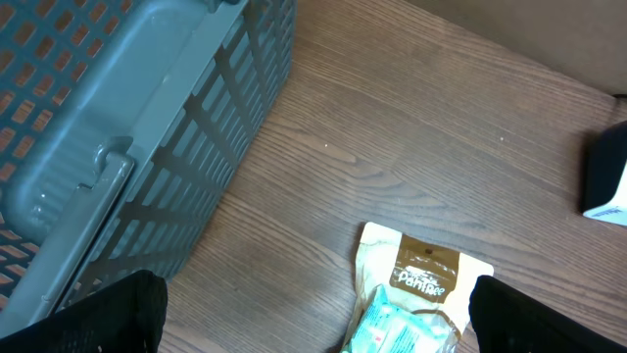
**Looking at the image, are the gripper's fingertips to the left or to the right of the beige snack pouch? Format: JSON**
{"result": "left"}

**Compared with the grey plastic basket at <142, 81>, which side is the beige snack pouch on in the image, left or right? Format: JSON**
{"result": "right"}

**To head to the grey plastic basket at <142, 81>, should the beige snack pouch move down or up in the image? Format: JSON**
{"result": "up"}

